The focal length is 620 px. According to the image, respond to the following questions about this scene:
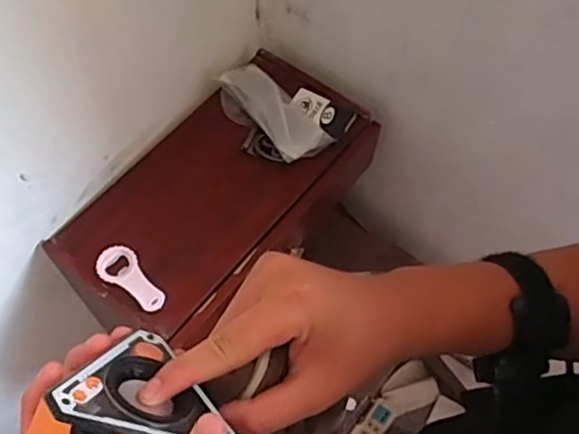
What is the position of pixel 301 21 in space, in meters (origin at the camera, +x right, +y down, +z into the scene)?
(0.017, -0.271, 0.852)

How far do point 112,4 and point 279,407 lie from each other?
0.505 meters

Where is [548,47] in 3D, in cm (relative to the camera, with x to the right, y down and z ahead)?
(26.7, -17.5, 63.6)

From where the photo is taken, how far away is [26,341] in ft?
2.755

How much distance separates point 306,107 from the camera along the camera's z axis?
0.830m

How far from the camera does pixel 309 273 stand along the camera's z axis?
322mm

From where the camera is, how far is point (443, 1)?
0.683 m

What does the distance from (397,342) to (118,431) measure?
0.503 feet

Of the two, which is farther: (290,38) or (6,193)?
(290,38)

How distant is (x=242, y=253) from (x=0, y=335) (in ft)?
1.109

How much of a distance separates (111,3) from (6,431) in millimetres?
596

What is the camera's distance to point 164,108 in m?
0.816

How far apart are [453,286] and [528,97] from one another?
426 mm

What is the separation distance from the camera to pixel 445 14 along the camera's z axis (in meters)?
0.699

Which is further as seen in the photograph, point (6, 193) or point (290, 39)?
point (290, 39)

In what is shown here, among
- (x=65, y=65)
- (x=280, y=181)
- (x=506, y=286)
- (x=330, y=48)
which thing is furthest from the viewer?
(x=330, y=48)

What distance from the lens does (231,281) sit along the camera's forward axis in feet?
2.402

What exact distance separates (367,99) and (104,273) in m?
0.434

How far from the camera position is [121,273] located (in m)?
0.732

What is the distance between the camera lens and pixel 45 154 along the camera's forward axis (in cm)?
68.7

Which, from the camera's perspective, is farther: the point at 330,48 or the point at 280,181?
the point at 330,48

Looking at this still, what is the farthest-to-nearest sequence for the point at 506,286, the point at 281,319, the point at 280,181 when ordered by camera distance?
the point at 280,181 > the point at 506,286 > the point at 281,319

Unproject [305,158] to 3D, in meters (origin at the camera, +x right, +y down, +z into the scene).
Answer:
(0.020, -0.074, 0.778)
